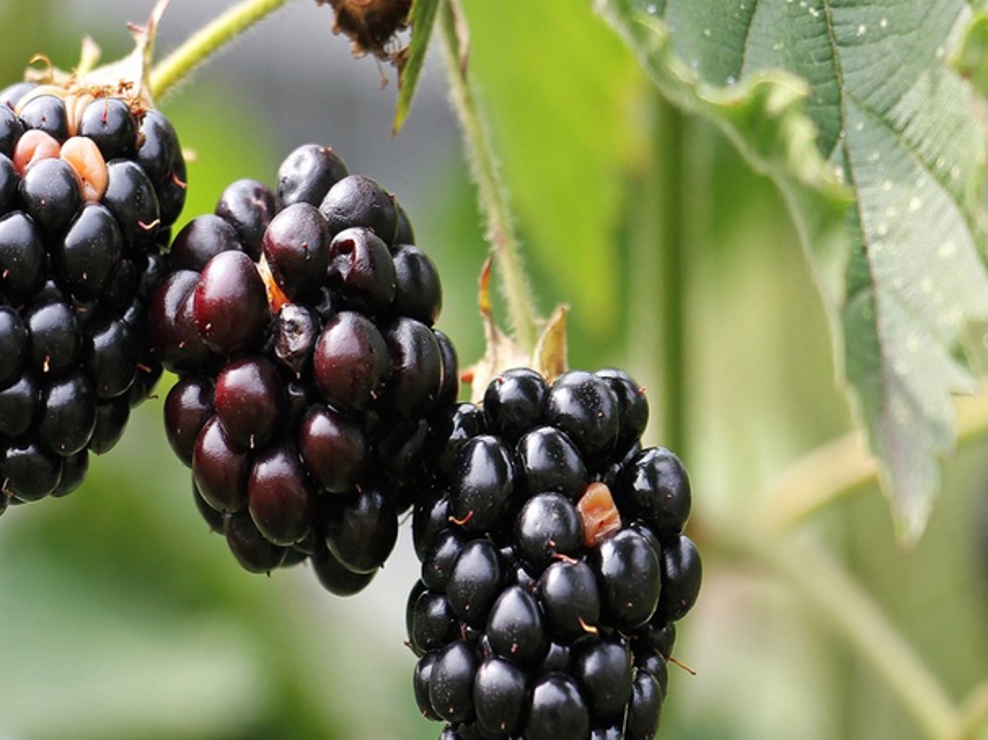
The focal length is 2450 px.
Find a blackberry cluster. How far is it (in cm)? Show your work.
Pixel: (304, 367)
Endpoints: (297, 149), (330, 589)
Size in the image = √((330 − 297)² + (589 − 149)²) = 441 px
Physical size ≈ 2.5 cm
Distance from the camera = focal length × physical size ÷ size in the image = 2450 × 2.5 ÷ 441 = 13.9 cm
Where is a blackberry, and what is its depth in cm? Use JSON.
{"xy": [26, 292], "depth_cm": 13.9}
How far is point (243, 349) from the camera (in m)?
0.138
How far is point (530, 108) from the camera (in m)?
0.203
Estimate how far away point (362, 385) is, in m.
0.134
